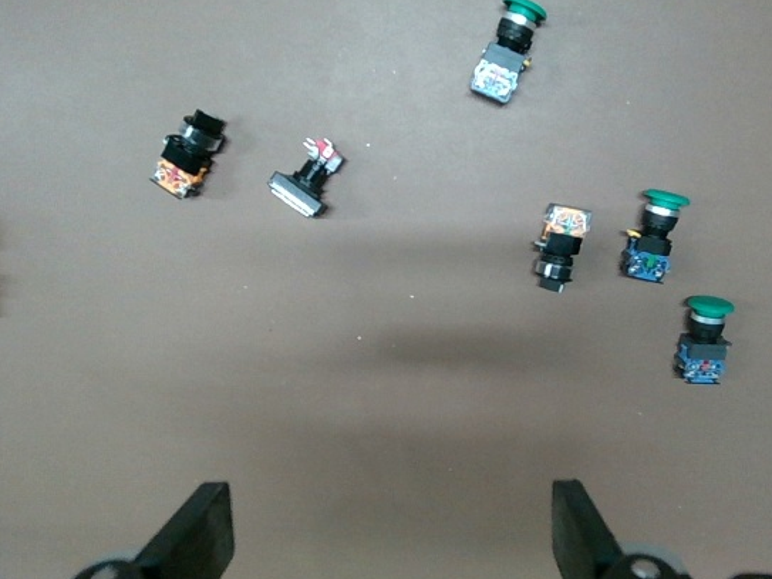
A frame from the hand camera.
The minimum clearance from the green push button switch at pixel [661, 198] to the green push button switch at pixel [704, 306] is 8.9 centimetres.
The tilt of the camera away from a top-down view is 15°.
